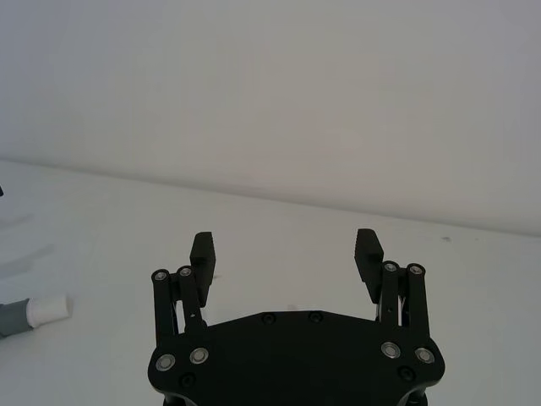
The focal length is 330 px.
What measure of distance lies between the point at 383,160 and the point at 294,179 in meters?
0.107

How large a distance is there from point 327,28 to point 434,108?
135 mm

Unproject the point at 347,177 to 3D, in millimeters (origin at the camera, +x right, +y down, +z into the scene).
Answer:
(90, -31, 395)

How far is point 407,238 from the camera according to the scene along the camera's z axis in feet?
1.187

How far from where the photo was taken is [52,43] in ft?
1.271

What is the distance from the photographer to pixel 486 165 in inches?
14.02

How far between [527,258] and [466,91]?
0.184m

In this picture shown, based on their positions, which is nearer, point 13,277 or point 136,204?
point 13,277

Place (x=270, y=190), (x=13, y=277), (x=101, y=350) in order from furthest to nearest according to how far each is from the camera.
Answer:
(x=270, y=190) > (x=13, y=277) > (x=101, y=350)

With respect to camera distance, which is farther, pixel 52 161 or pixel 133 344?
pixel 52 161

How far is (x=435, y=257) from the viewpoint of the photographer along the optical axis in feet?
1.105

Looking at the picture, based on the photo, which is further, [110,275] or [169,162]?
[169,162]

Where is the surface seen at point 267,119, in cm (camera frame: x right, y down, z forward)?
(-0.5, -9.5, 38.1)

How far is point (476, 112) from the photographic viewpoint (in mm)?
331

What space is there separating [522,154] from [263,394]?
1.245 feet

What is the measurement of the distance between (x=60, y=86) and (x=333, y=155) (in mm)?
353

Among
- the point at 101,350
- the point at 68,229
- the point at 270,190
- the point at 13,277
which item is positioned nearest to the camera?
the point at 101,350

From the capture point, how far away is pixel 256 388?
93 mm

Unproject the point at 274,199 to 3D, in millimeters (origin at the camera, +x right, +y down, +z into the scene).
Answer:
(3, -5, 433)

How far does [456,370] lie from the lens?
0.237 metres

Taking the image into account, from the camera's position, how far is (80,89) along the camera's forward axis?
41.3cm

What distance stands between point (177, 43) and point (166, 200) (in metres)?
0.179

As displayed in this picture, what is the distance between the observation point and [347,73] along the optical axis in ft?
1.101
